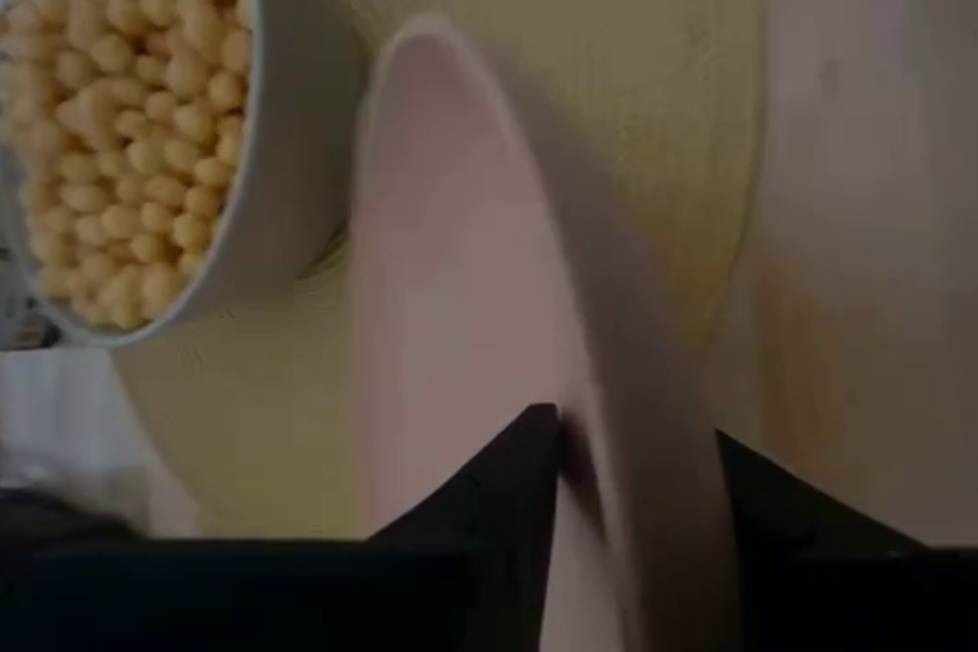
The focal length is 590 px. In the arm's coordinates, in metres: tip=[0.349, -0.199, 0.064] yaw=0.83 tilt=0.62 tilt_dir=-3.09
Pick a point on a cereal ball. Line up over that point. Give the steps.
Cereal ball: at (122, 218)
Going straight down, the gripper lands at: (612, 433)
Offset right in the picture ≈ -0.172 m
Offset up in the picture ≈ 0.062 m
Picture right, in the arm's axes = (cos(yaw), sin(yaw)) = (cos(0.83), sin(0.83)) = (0.675, 0.738)
Picture up, in the arm's axes = (-sin(yaw), cos(yaw)) = (-0.738, 0.675)
Move = offset right × picture right + offset up × picture up = -0.172 × (0.675, 0.738) + 0.062 × (-0.738, 0.675) = (-0.162, -0.085) m
Target = tip + move = (0.349, -0.199) + (-0.162, -0.085) = (0.187, -0.284) m
Length of the move = √((-0.162)² + (-0.085)²) = 0.183 m
Lined up already (within 0.02 m)? 0.183 ≥ 0.02, so no
